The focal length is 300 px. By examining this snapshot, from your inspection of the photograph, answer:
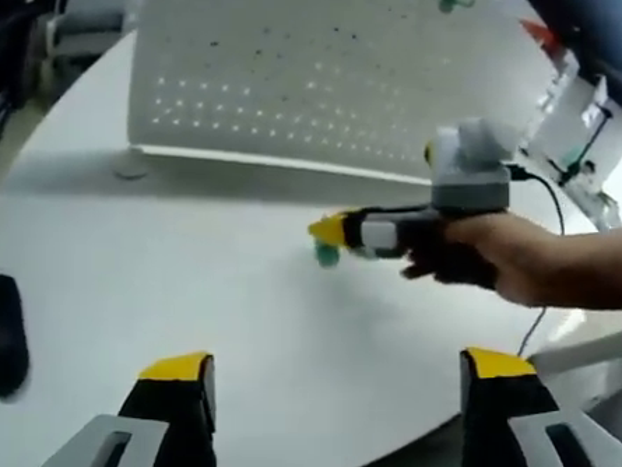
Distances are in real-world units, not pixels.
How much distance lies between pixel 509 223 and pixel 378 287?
0.171 metres

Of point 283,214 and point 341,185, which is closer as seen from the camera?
point 283,214

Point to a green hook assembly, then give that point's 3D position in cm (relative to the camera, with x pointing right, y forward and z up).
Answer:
[329, 255], at (1.9, 30.8, -2.2)

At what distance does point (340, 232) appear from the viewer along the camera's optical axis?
10.43 inches

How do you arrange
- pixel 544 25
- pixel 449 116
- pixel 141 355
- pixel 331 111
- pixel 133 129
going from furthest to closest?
pixel 544 25
pixel 449 116
pixel 331 111
pixel 133 129
pixel 141 355

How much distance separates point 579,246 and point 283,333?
0.249 m

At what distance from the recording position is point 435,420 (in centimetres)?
22.5

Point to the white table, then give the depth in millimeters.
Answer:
(164, 278), 242 millimeters

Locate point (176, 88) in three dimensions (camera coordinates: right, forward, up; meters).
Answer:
(-0.158, 0.289, 0.163)

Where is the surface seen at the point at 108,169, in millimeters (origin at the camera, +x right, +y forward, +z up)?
(-249, 296, 72)

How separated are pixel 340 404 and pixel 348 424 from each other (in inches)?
0.74

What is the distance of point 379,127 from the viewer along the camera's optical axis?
421mm

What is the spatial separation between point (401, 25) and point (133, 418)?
1.394 feet

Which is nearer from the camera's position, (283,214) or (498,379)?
(498,379)

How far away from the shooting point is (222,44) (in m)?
0.266

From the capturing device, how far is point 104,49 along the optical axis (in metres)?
1.270

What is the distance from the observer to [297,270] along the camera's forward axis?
30.4 cm

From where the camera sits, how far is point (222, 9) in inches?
9.23

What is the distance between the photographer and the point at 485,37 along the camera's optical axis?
32.4 centimetres

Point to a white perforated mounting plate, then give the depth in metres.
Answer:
(301, 28), 0.276 metres
